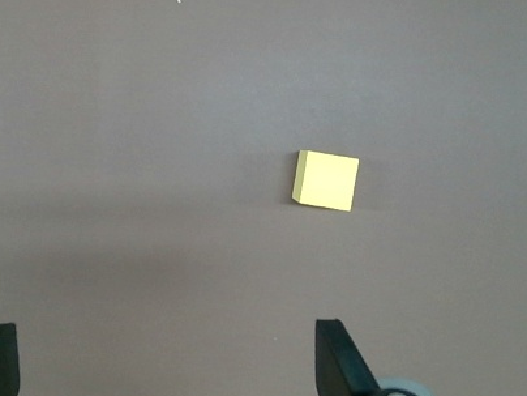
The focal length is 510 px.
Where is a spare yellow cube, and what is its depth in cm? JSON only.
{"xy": [325, 181], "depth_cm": 58.7}
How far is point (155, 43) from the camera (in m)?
0.652
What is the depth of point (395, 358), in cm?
64.4
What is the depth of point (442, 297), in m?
0.641
